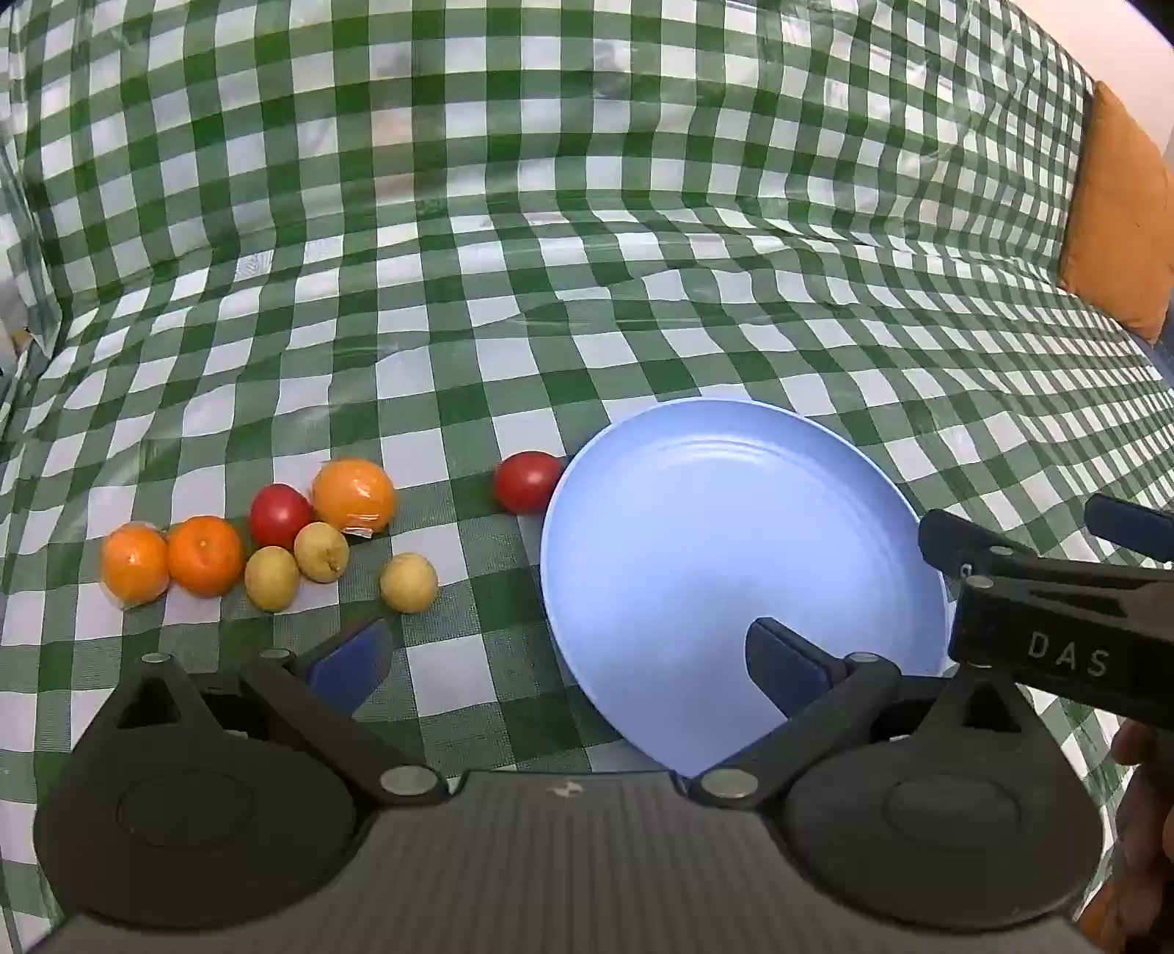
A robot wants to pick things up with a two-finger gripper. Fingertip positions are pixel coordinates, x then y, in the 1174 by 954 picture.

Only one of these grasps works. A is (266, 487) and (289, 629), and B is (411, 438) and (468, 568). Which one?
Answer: A

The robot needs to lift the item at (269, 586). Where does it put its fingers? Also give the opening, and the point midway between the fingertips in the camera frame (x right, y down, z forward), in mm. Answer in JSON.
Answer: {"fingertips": [[259, 481], [293, 639]], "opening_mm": 88, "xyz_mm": [-139, 30, 224]}

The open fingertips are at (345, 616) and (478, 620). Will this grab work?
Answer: No

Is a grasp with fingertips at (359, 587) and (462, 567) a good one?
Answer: Yes

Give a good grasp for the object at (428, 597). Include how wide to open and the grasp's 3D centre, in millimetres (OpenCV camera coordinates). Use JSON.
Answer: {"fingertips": [[362, 611], [461, 566]], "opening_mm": 47, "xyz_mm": [-68, 42, 223]}

